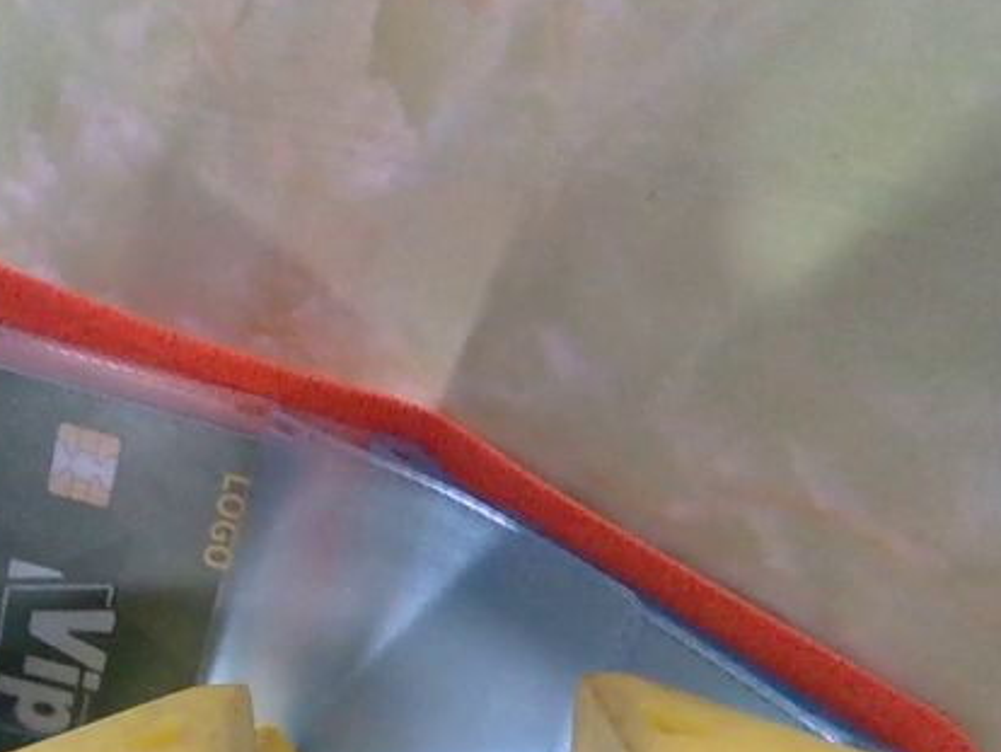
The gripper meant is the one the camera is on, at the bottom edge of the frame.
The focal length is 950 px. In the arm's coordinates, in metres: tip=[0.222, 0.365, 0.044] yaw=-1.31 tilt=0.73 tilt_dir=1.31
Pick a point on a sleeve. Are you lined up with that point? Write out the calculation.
Sleeve: pixel (438, 646)
Spot straight below the gripper: (534, 647)
Gap right in the picture ≈ -0.012 m
Gap up in the picture ≈ -0.002 m
Picture right, in the arm's axes = (cos(yaw), sin(yaw)) = (cos(-1.31), sin(-1.31)) = (0.258, -0.966)
Picture up, in the arm's axes = (-sin(yaw), cos(yaw)) = (0.966, 0.258)
Move = gap right × picture right + gap up × picture up = -0.012 × (0.258, -0.966) + (-0.002) × (0.966, 0.258) = (-0.005, 0.011) m
Goal = tip + move = (0.222, 0.365) + (-0.005, 0.011) = (0.217, 0.376) m
Distance to move = √((-0.005)² + 0.011²) = 0.012 m
Lined up (within 0.02 m)? 0.012 < 0.02, so yes
